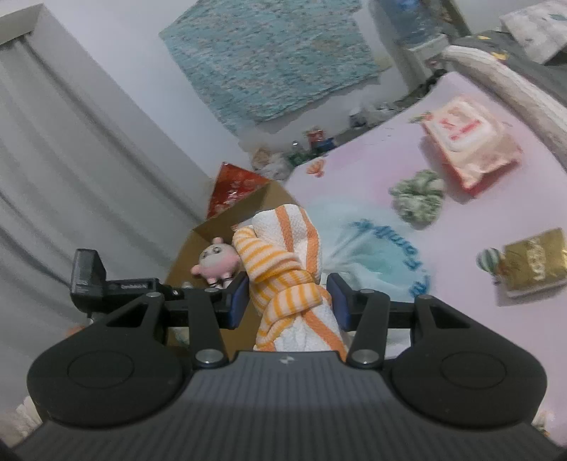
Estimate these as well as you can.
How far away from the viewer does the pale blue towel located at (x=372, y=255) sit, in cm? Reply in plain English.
It's about 26.9 centimeters away.
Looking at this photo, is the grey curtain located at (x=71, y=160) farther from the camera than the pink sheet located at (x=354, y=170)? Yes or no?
yes
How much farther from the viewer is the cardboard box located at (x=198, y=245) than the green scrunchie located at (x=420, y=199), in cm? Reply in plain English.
28.1 centimeters more distance.
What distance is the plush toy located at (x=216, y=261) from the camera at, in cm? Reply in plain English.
It's 56.8 centimeters away.
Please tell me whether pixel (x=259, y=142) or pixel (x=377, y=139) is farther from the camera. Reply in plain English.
The farther one is pixel (x=259, y=142).
